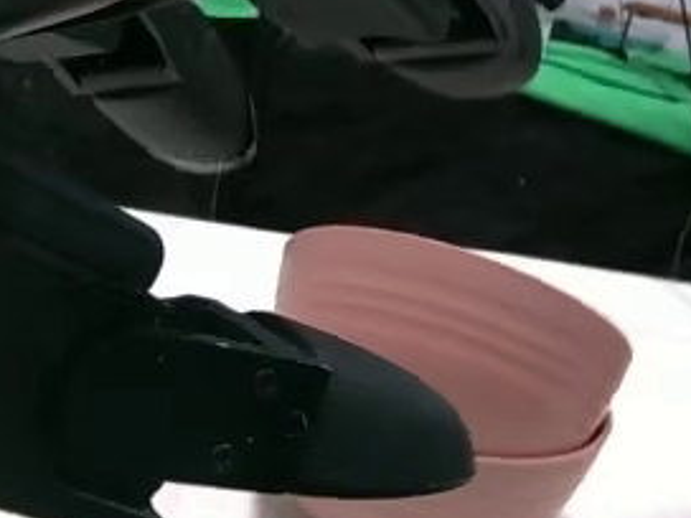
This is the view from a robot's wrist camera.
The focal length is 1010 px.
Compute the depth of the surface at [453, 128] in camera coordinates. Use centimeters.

98.0 centimeters

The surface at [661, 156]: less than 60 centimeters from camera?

no

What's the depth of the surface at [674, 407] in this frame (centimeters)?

52.5 centimeters

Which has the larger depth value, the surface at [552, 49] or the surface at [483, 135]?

the surface at [552, 49]

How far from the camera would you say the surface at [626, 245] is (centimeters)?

105.8 centimeters

